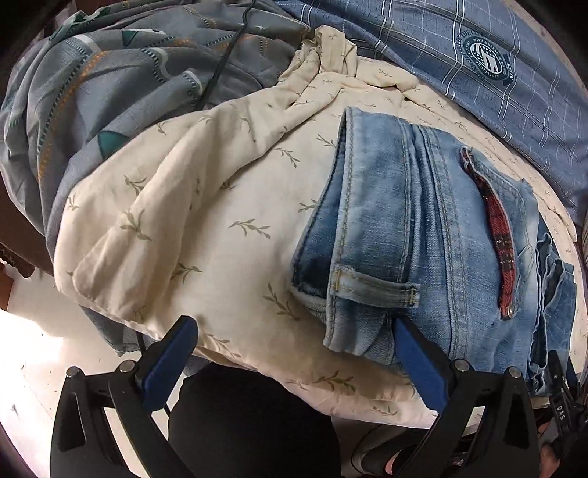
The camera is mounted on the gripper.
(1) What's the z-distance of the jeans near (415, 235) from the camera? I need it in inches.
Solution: 4.1 in
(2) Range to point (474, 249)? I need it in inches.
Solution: 3.9 in
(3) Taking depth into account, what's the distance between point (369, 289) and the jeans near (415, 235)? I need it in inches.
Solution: 1.6 in
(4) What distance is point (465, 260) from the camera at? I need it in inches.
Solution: 3.9 in
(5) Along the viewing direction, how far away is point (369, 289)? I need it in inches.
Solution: 3.7 in
